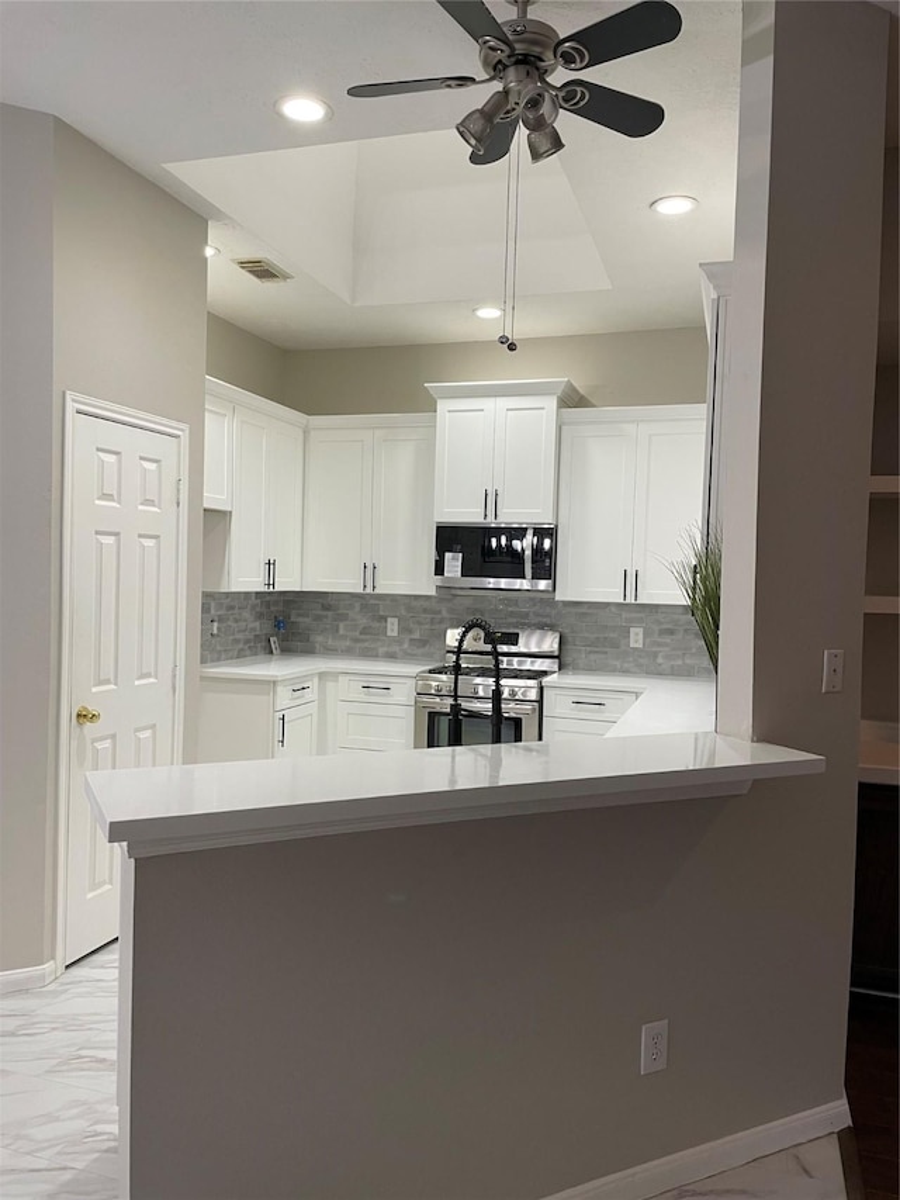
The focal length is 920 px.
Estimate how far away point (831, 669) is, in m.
2.361
